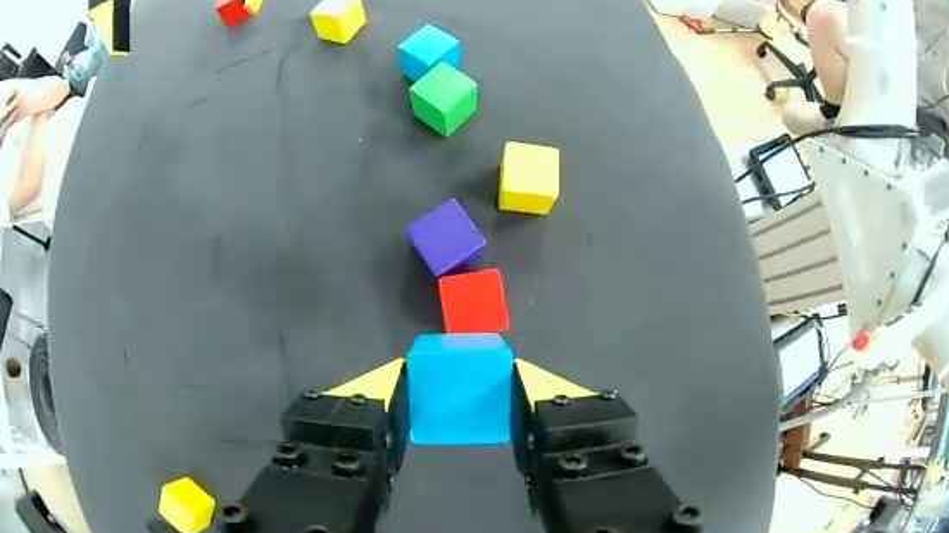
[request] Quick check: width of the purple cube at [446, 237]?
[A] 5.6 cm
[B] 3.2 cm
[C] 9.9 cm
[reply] B
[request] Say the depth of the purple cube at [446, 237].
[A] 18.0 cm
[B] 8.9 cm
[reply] A
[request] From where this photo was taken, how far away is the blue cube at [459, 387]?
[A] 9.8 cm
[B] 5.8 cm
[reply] A
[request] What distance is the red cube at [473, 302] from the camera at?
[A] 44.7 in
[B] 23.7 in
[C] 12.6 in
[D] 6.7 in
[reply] D
